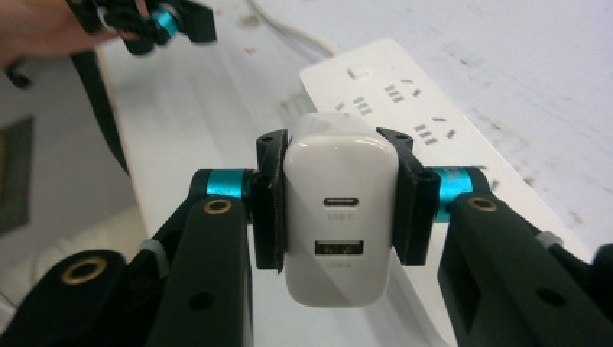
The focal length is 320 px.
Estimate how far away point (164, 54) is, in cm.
35.0
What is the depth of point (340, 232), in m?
0.10
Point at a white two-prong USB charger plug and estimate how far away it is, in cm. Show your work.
Pixel: (340, 217)
Opposite edges: (286, 209), (392, 209)
Size in the image = 392 - 286 = 106 px
True size ≈ 3.2 cm
Depth = focal length * true size / size in the image = 320 * 3.2 / 106 = 9.7 cm
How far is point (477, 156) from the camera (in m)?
0.19
